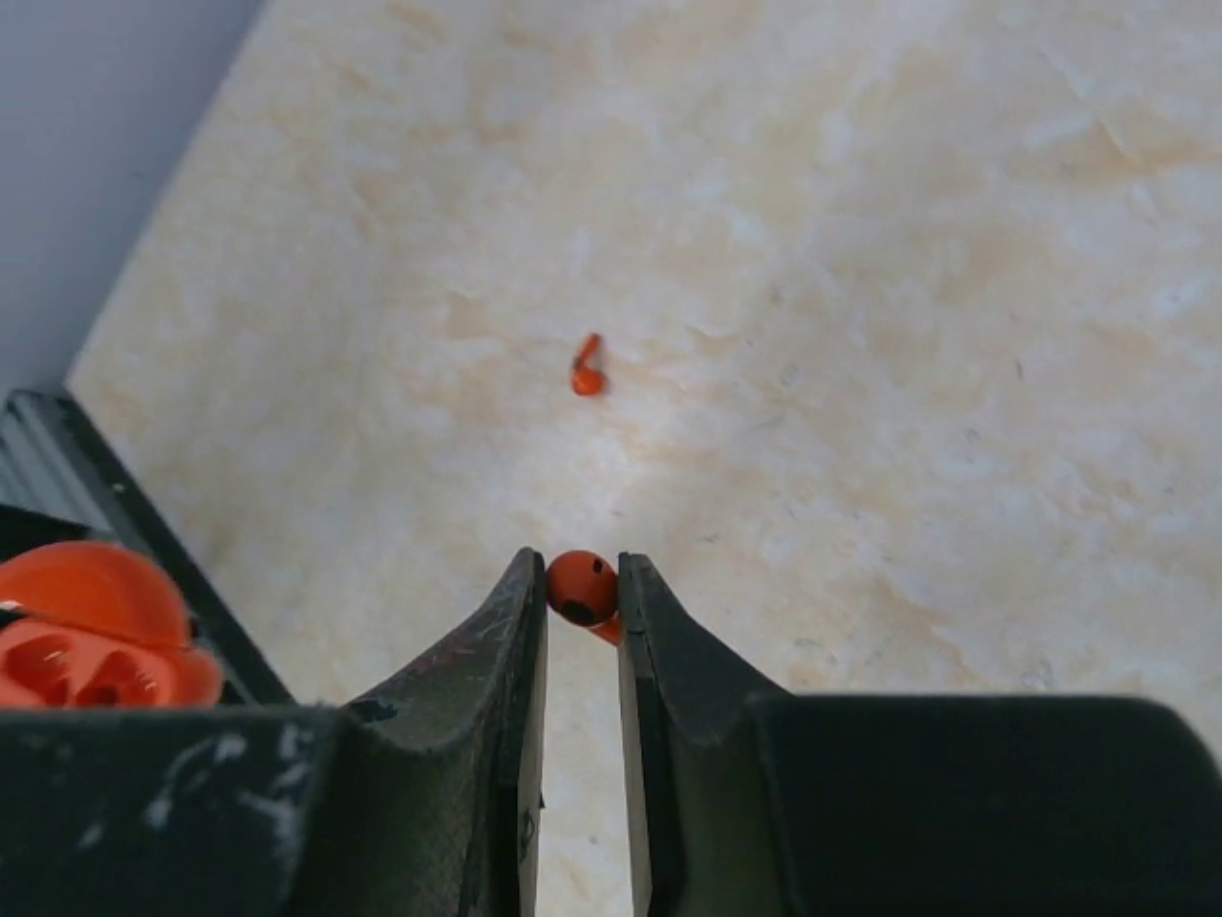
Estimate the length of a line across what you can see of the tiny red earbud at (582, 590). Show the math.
True size: about 1.4 cm
Edges: (582, 551), (582, 625)
Size in pixels = 625 - 551 = 74 px
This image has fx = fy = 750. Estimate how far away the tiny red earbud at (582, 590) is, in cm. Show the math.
Depth = focal length * true size / size in pixels = 750 * 1.4 / 74 = 14.2 cm
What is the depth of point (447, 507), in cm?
40.9
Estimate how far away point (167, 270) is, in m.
0.56
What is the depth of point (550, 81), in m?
0.42
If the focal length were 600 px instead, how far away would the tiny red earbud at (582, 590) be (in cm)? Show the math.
Depth = focal length * true size / size in pixels = 600 * 1.4 / 74 = 11.4 cm
